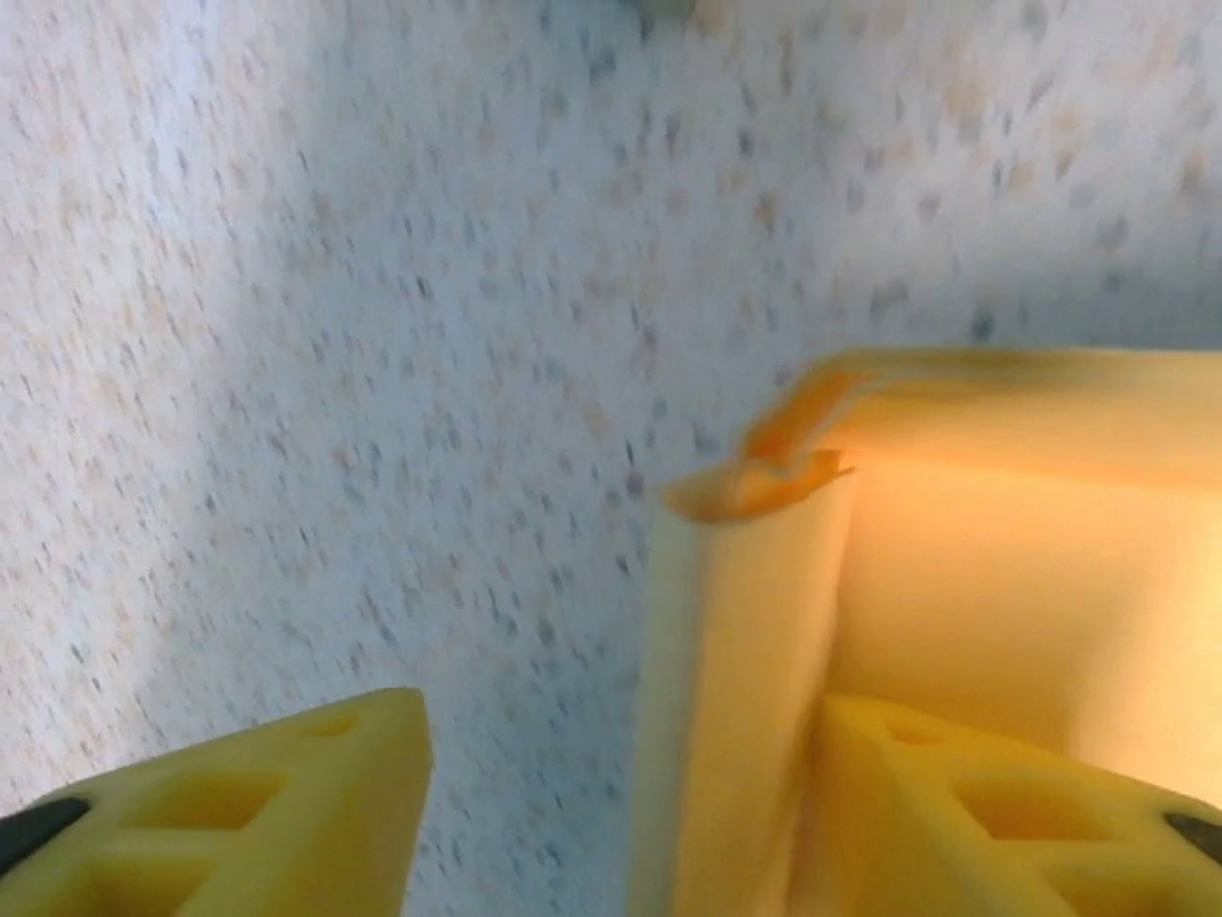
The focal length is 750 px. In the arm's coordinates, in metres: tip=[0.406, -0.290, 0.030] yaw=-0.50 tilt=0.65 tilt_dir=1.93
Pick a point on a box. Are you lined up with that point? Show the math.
Box: pixel (736, 667)
Where the gripper would land if lowered vertically: (661, 701)
Gap right in the image ≈ 0.017 m
Gap up in the image ≈ 0.013 m
Image right, in the arm's axes = (cos(yaw), sin(yaw)) = (cos(-0.50), sin(-0.50)) = (0.878, -0.479)
Image up, in the arm's axes = (-sin(yaw), cos(yaw)) = (0.479, 0.878)
Move = gap right × image right + gap up × image up = 0.017 × (0.878, -0.479) + 0.013 × (0.479, 0.878) = (0.021, 0.003) m
Target = tip + move = (0.406, -0.290) + (0.021, 0.003) = (0.427, -0.287) m
Length of the move = √(0.021² + 0.003²) = 0.021 m
Lined up (within 0.02 m)? 0.021 ≥ 0.02, so no
